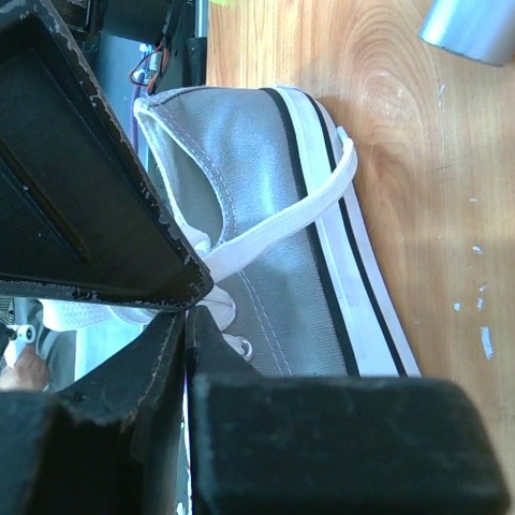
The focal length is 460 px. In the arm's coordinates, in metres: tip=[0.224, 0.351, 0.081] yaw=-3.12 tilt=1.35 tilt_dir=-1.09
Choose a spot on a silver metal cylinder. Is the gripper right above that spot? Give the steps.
Silver metal cylinder: pixel (479, 29)
Going straight down, the gripper lands at: (186, 310)
Gap right in the picture ≈ 0.076 m
Gap up in the picture ≈ 0.066 m
Picture right, in the arm's axes = (cos(yaw), sin(yaw)) = (cos(-3.12), sin(-3.12)) = (-1.000, -0.022)
Picture up, in the arm's axes = (-sin(yaw), cos(yaw)) = (0.022, -1.000)
Move = gap right × picture right + gap up × picture up = 0.076 × (-1.000, -0.022) + 0.066 × (0.022, -1.000) = (-0.075, -0.068) m
Goal = tip + move = (0.224, 0.351) + (-0.075, -0.068) = (0.149, 0.283) m
Distance to move = √((-0.075)² + (-0.068)²) = 0.101 m
Lined up (within 0.02 m)? 0.101 ≥ 0.02, so no
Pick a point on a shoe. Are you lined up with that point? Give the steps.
Shoe: pixel (251, 149)
Going straight down, the gripper lands at: (186, 310)
Gap right in the picture ≈ -0.013 m (as if seen from straight overhead; perspective puts the point's pixel right of the landing spot)
Gap up in the picture ≈ 0.066 m
Picture right, in the arm's axes = (cos(yaw), sin(yaw)) = (cos(-3.12), sin(-3.12)) = (-1.000, -0.022)
Picture up, in the arm's axes = (-sin(yaw), cos(yaw)) = (0.022, -1.000)
Move = gap right × picture right + gap up × picture up = -0.013 × (-1.000, -0.022) + 0.066 × (0.022, -1.000) = (0.014, -0.066) m
Goal = tip + move = (0.224, 0.351) + (0.014, -0.066) = (0.238, 0.285) m
Distance to move = √(0.014² + (-0.066)²) = 0.067 m
Lined up (within 0.02 m)? 0.067 ≥ 0.02, so no
